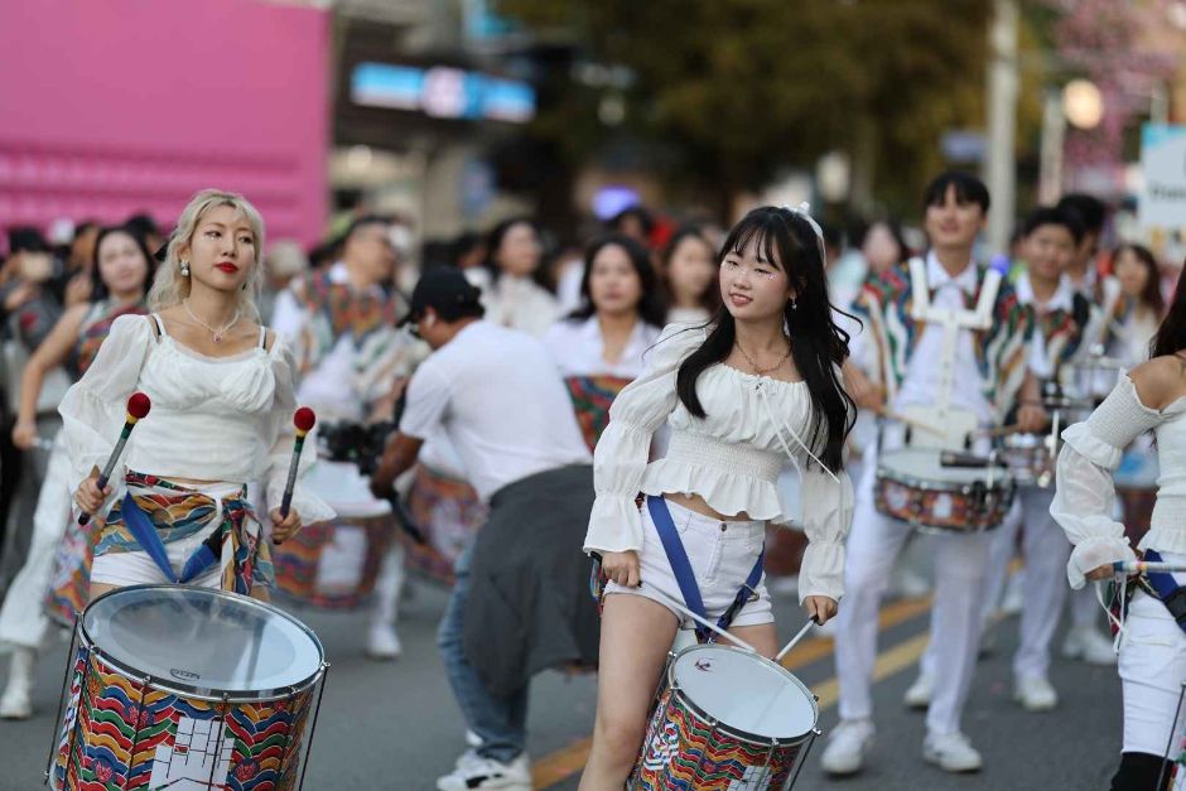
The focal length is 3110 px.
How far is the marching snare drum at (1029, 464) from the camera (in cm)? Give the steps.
Opposite edges: (1001, 455), (1056, 455)
True size ≈ 21.2 cm
Size in pixels = 1056 - 1001 = 55 px
Distance = focal length × true size / size in pixels = 3110 × 21.2 / 55 = 1198.8 cm
